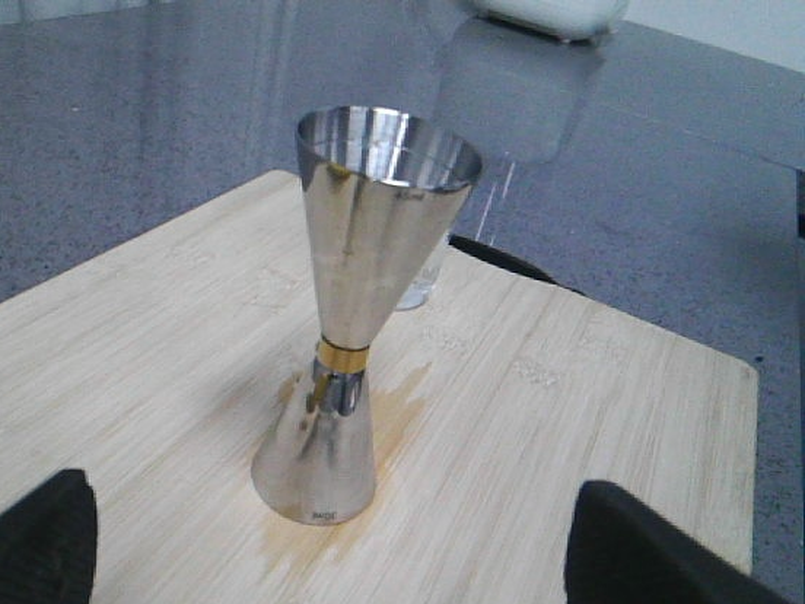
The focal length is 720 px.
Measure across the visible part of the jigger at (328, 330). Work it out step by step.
Real size ≈ 12.3 cm
Opposite edges: (271, 506), (401, 112)
Size in pixels = √((401 − 271)² + (506 − 112)²) = 415 px
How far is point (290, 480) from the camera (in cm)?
22.4
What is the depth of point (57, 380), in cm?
25.0
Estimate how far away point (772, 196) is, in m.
0.63
